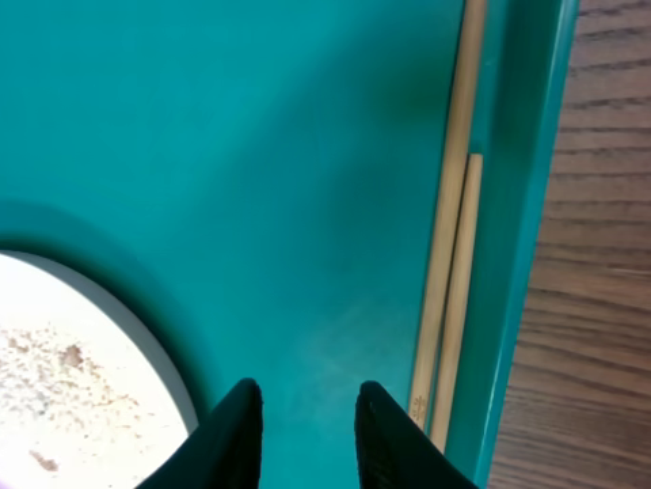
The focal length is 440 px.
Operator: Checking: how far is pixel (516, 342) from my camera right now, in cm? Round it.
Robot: Roughly 16cm.
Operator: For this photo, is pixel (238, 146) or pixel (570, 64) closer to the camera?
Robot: Pixel (570, 64).
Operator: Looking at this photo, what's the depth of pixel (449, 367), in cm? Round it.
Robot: Roughly 16cm.
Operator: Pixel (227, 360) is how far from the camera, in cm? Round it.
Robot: Roughly 19cm.
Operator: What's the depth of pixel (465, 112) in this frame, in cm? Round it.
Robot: Roughly 14cm.
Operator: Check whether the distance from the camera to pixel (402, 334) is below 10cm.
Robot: No.
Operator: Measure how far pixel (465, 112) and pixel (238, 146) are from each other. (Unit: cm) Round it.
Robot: Roughly 8cm.
